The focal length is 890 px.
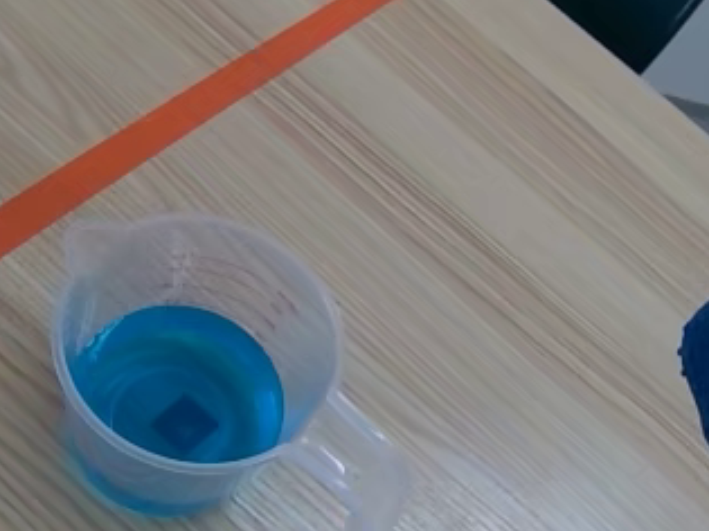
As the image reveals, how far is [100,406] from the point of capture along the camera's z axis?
334 mm

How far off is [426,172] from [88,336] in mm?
217

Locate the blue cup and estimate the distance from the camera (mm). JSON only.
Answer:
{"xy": [185, 381], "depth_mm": 350}

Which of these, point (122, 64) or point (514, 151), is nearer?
point (122, 64)

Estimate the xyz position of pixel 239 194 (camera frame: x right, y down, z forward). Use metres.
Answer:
(-0.054, -0.034, 0.427)

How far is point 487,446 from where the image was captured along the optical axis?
39.8 cm

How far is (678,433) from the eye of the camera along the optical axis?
43.6 centimetres

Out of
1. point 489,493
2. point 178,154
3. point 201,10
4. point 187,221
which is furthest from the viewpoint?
point 201,10

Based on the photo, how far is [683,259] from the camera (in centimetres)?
50.0

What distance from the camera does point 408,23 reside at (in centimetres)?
52.8

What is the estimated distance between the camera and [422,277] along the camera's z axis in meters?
0.44

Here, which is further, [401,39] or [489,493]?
[401,39]

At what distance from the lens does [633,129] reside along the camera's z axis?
0.55 m

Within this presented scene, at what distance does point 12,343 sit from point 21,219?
0.06 metres

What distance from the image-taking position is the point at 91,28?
1.479 ft

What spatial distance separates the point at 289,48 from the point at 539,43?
170 mm

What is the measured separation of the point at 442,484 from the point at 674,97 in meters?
1.42

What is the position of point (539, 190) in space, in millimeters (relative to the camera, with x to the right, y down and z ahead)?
(104, -42, 493)
